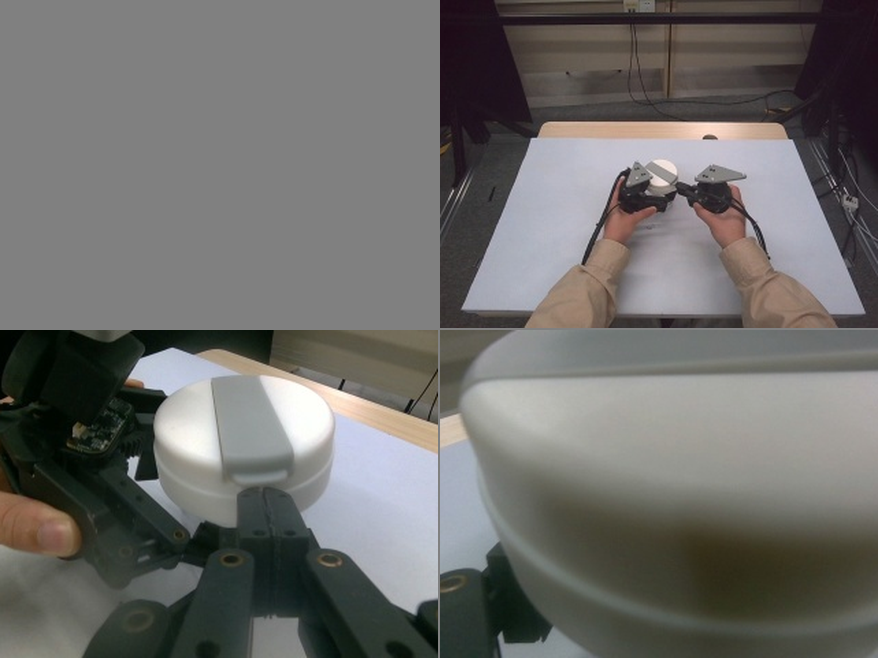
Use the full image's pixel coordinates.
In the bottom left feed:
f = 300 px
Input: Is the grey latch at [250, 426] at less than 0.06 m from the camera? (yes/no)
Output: no
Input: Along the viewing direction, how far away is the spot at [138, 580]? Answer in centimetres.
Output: around 20.0 cm
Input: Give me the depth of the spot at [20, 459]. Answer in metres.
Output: around 0.113 m
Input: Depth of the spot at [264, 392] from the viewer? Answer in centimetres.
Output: around 12.9 cm
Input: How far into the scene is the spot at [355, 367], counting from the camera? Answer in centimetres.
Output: around 132.4 cm
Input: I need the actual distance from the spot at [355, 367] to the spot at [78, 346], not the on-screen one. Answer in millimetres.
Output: around 1493 mm
